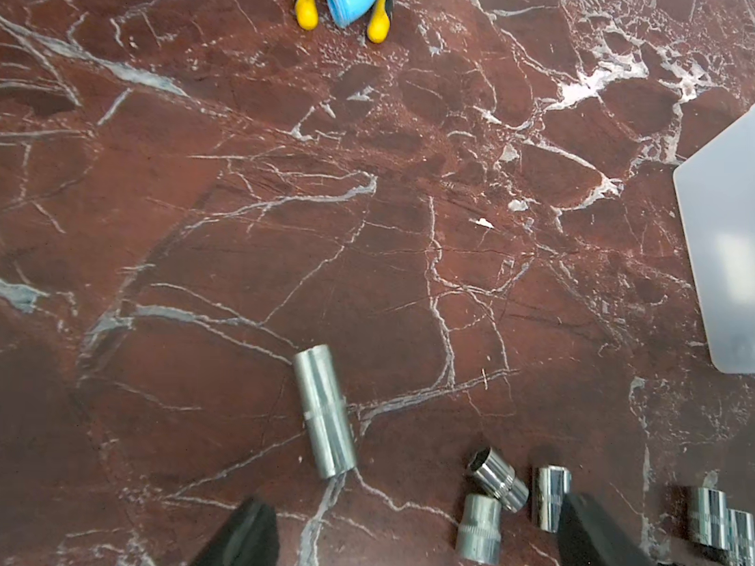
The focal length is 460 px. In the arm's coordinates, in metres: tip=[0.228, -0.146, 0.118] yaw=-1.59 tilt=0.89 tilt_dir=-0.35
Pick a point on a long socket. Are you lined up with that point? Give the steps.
Long socket: pixel (325, 413)
Where the gripper would land if it went straight down: (323, 477)
Error right in the image: about -0.001 m
Error up in the image: about 0.022 m
Image right, in the arm's axes = (cos(yaw), sin(yaw)) = (cos(-1.59), sin(-1.59)) = (-0.019, -1.000)
Image up, in the arm's axes = (-sin(yaw), cos(yaw)) = (1.000, -0.019)
Move = error right * image right + error up * image up = -0.001 * (-0.019, -1.000) + 0.022 * (1.000, -0.019) = (0.022, 0.001) m
Goal = tip + move = (0.228, -0.146) + (0.022, 0.001) = (0.250, -0.145) m
Length of the move = sqrt(0.022^2 + 0.001^2) = 0.022 m
Lined up (within 0.02 m)? 0.022 >= 0.02, so no
